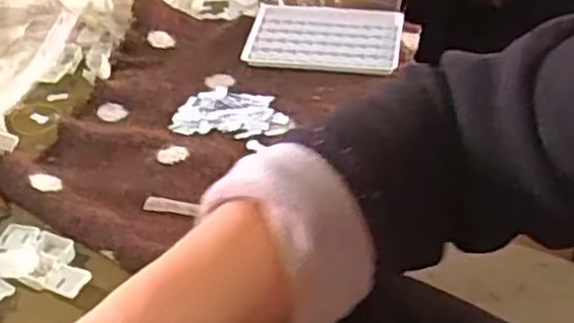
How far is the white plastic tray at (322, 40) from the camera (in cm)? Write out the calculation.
Edge pixels: (248, 35), (401, 45)
True size ≈ 13.6 cm
Size in pixels = √((401 − 248)² + (45 − 35)²) = 153 px
Focal length ≈ 730 px
Depth = focal length × true size / size in pixels = 730 × 13.6 / 153 = 64.9 cm
